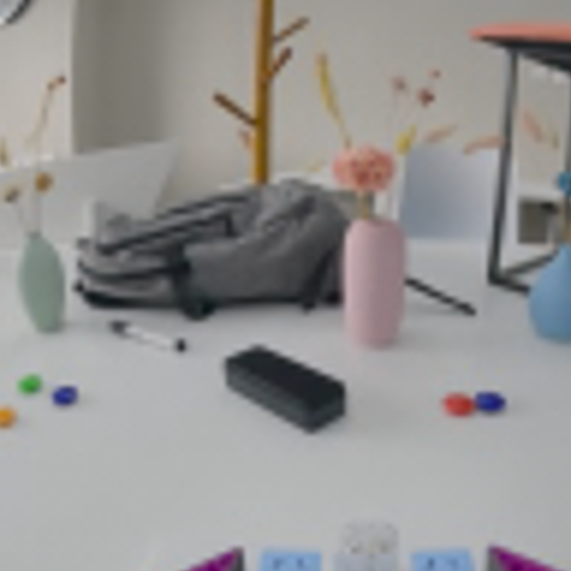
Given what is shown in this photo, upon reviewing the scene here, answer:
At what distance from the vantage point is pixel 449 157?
1.666m

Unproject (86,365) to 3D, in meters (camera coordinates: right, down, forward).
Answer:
(-0.260, 0.094, 0.632)

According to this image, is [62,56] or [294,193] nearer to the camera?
[294,193]

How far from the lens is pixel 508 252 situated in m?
1.095

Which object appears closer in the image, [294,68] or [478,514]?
[478,514]

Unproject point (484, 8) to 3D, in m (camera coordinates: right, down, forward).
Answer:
(1.034, -1.617, 2.492)

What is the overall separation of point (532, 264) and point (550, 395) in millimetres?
537

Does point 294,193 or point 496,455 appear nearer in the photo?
point 496,455

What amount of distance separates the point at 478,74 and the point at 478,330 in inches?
96.65

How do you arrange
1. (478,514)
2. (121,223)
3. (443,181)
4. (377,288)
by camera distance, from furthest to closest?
(443,181)
(121,223)
(377,288)
(478,514)

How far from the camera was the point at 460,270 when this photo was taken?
95.4cm

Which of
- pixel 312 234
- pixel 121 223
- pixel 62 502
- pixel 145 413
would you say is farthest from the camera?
pixel 121 223

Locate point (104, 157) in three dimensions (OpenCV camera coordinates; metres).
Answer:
(-0.641, -0.458, 1.709)

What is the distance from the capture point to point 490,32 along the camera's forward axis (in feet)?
2.267

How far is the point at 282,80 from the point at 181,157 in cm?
73.8

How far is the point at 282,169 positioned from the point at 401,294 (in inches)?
96.80

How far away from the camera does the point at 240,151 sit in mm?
2967

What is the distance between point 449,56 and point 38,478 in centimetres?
287.4

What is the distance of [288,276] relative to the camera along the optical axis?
781mm

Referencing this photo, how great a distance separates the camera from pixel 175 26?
9.086ft

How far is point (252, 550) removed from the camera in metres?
0.329

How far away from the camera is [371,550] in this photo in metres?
0.251

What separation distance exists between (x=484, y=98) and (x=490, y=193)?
131.9 centimetres
